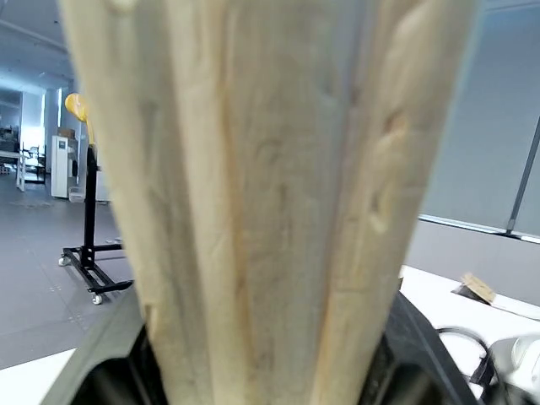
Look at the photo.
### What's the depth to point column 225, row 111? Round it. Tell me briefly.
Point column 225, row 111 sits about 4 centimeters away.

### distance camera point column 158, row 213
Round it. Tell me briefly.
Looks like 5 centimeters.

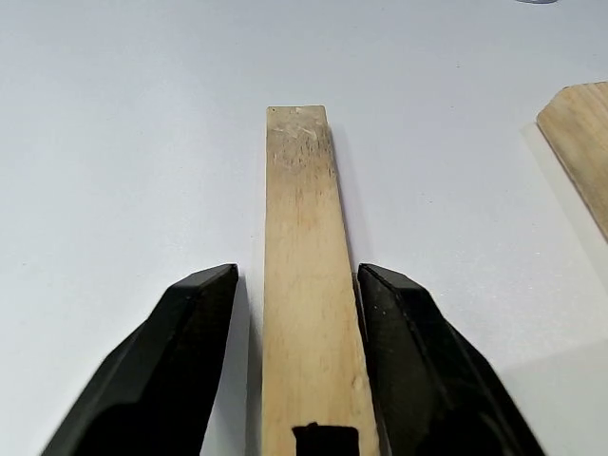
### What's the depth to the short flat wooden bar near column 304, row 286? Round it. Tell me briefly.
The short flat wooden bar near column 304, row 286 sits about 9 centimeters away.

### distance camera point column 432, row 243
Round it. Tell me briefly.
Looks like 11 centimeters.

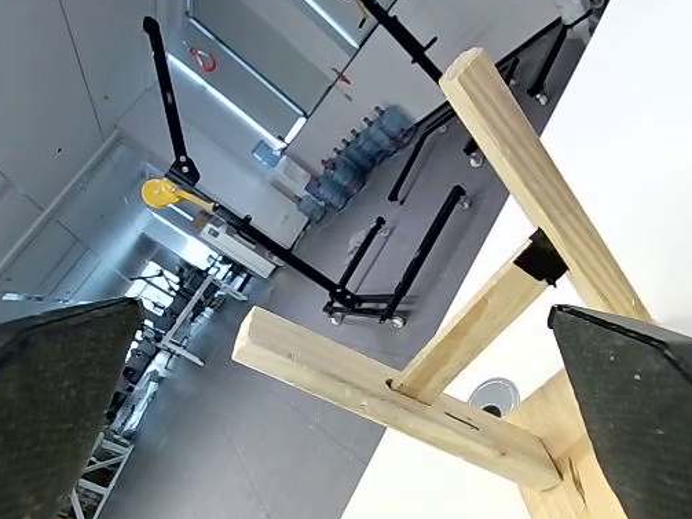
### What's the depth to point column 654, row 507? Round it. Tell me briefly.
Point column 654, row 507 sits about 6 centimeters away.

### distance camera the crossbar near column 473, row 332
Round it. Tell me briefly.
Looks like 22 centimeters.

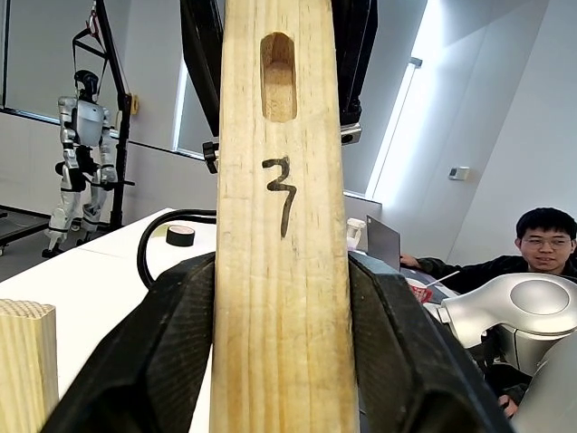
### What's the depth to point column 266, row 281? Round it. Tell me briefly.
Point column 266, row 281 sits about 8 centimeters away.

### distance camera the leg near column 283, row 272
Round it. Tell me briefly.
Looks like 8 centimeters.

